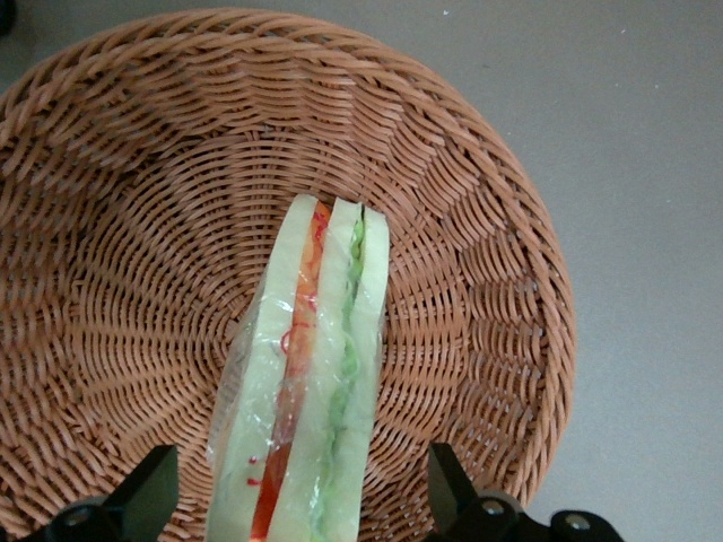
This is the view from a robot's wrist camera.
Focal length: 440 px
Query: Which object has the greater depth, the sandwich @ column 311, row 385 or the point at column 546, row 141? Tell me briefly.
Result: The point at column 546, row 141 is the farther one.
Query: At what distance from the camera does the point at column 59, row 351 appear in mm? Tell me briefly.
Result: Estimated at 231 millimetres.
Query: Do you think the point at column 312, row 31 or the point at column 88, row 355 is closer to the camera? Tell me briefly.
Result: The point at column 312, row 31 sits closer.
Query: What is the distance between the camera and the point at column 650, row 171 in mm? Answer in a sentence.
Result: The camera is 233 millimetres from the point at column 650, row 171.
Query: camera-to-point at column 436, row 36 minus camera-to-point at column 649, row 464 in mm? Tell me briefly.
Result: That's about -36 millimetres.
